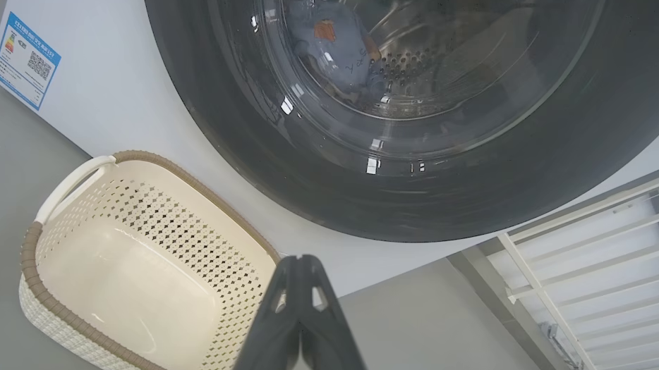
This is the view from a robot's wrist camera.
Q1. Quick one: depth of the spot at (555, 44)? In inches, please. Answer in a sentence.
A1. The spot at (555, 44) appears at a camera distance of 12.3 inches.

Q2. The spot at (161, 292) and the spot at (555, 44): distance? In inches, please. Answer in a sentence.
A2. As the crow flies, the spot at (161, 292) to the spot at (555, 44) is 21.5 inches.

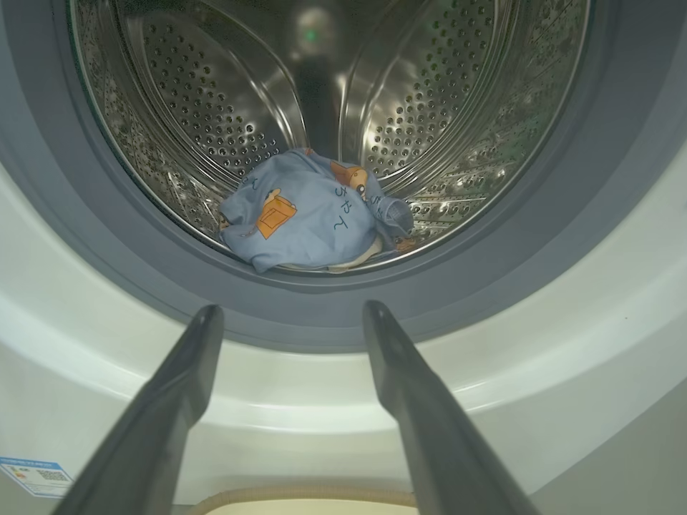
Q3. Quick one: depth of the spot at (627, 409)? In inches, please. Answer in a sentence.
A3. The spot at (627, 409) appears at a camera distance of 11.8 inches.

Q4. The spot at (627, 409) and the spot at (18, 476): distance? In inches, please. Answer in a sentence.
A4. As the crow flies, the spot at (627, 409) to the spot at (18, 476) is 22.0 inches.

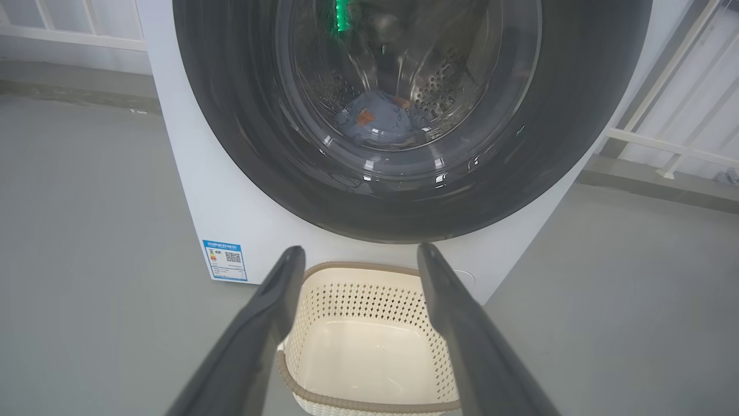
Q5. Quick one: depth of the clothes near (374, 118)? In inches, please. Answer in a sentence.
A5. The clothes near (374, 118) appears at a camera distance of 17.8 inches.

Q6. The clothes near (374, 118) and the spot at (224, 249): distance? In inches, please. Answer in a sentence.
A6. As the crow flies, the clothes near (374, 118) to the spot at (224, 249) is 13.6 inches.

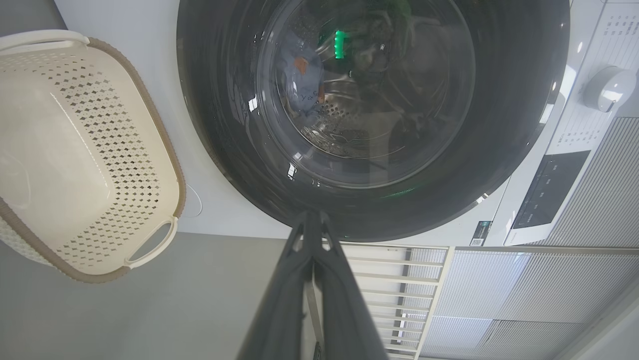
Q7. Quick one: depth of the door near (225, 125)? In inches, please. Answer in a sentence.
A7. The door near (225, 125) appears at a camera distance of 13.4 inches.

Q8. The spot at (244, 171) and the door near (225, 125): distance? In inches, please. Answer in a sentence.
A8. As the crow flies, the spot at (244, 171) to the door near (225, 125) is 2.9 inches.

